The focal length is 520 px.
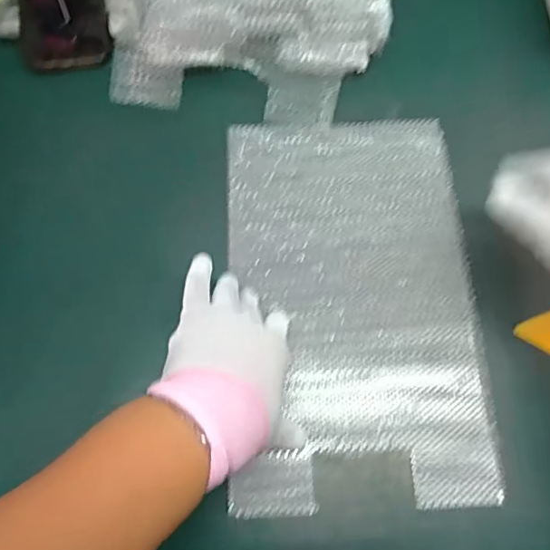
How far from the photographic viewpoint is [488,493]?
0.38 m

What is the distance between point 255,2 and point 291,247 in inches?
8.62

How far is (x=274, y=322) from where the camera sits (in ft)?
1.39

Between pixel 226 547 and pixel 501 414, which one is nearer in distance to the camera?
pixel 226 547

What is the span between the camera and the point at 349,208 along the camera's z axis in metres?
0.46

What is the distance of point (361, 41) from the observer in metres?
0.47

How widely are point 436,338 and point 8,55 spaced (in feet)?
1.57

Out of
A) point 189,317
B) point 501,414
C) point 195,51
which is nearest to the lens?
point 189,317

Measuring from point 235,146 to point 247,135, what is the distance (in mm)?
16

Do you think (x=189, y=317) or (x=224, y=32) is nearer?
(x=189, y=317)

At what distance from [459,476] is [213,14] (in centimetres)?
43.0

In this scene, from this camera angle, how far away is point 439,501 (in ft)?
1.26

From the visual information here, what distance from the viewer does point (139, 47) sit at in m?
0.46

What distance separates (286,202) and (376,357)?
0.15 metres

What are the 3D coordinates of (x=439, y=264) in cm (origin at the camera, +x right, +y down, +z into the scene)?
(14.1, -0.9, 44.1)

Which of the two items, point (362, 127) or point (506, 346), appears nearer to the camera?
point (506, 346)

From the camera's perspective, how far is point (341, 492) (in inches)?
15.58

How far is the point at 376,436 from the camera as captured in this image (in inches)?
15.87

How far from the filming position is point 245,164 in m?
0.47

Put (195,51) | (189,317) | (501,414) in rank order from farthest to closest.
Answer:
(195,51)
(501,414)
(189,317)

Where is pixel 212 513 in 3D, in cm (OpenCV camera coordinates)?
(-4.4, 17.1, 38.2)

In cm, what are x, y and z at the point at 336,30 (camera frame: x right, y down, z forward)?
(5.5, -21.7, 45.8)

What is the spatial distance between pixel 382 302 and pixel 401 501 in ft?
0.50
